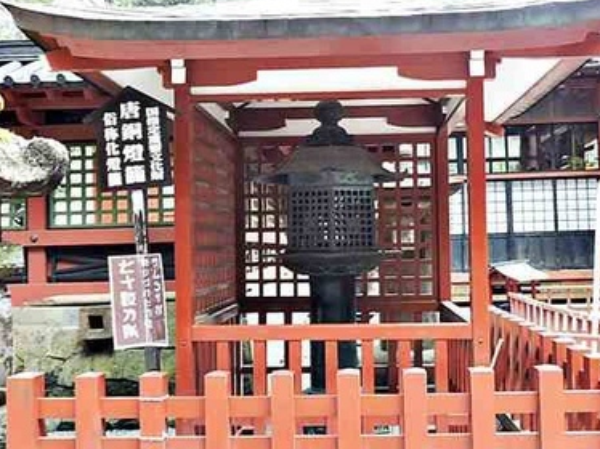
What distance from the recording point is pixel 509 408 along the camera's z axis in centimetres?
308

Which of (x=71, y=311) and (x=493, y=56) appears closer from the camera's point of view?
(x=493, y=56)

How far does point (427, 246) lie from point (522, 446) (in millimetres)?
2839

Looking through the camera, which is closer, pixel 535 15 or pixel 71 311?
pixel 535 15

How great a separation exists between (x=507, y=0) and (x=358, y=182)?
4.91 feet

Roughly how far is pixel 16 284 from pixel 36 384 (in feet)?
13.3

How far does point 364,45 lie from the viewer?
11.4 feet

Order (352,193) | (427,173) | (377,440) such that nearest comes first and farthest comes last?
(377,440), (352,193), (427,173)

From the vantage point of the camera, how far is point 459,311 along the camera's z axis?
4.97 metres

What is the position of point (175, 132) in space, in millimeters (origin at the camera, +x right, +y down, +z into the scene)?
(-736, -549, 3908)

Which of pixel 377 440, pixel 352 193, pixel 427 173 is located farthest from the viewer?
pixel 427 173

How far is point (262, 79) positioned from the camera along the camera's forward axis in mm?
4233

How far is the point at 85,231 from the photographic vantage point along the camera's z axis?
6839 mm

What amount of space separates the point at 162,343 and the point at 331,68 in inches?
91.8

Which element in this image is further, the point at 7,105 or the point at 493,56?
the point at 7,105

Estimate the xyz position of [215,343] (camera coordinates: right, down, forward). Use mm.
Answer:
(-512, 729, 4023)

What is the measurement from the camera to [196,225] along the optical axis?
4107mm

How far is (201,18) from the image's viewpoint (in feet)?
11.4

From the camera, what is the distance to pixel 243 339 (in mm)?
3808

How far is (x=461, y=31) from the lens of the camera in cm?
337

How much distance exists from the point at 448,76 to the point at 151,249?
399 cm

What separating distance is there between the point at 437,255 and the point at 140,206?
2.53 m

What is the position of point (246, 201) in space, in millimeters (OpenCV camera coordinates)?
(-475, -209, 5847)
